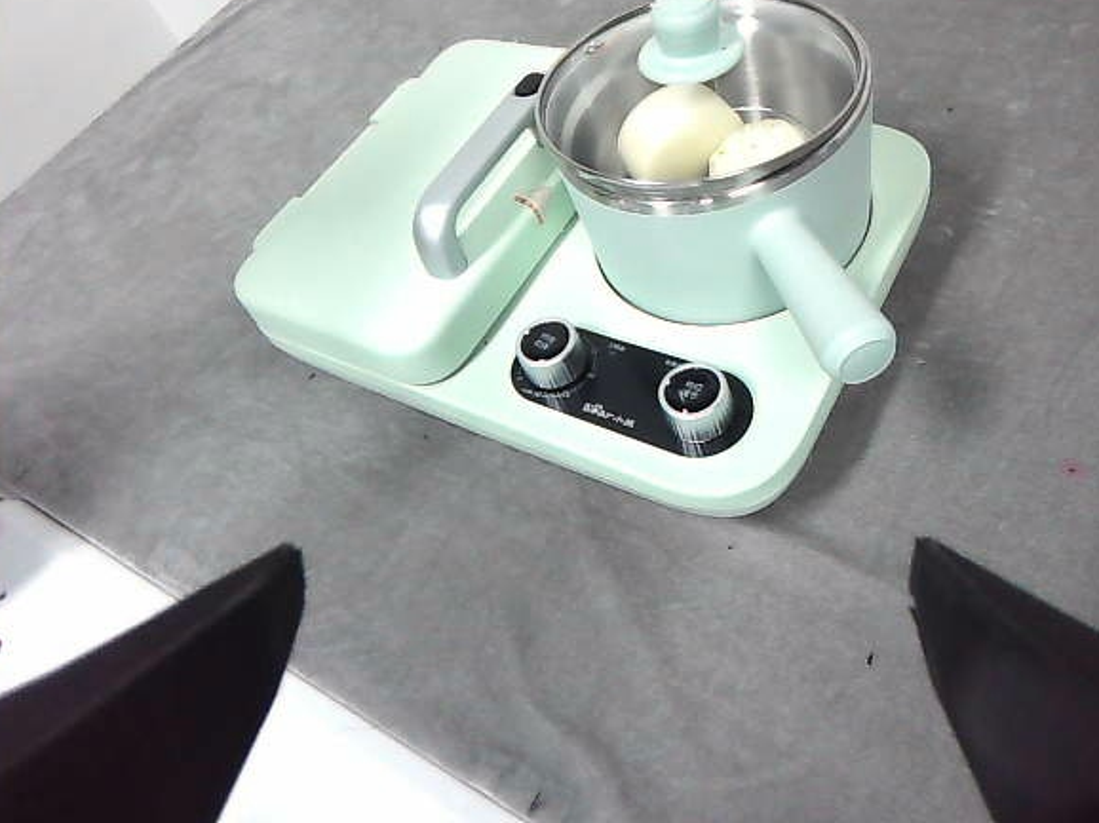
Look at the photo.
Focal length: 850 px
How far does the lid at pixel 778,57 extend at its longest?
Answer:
6.0 in
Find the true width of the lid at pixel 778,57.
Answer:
3.7 in
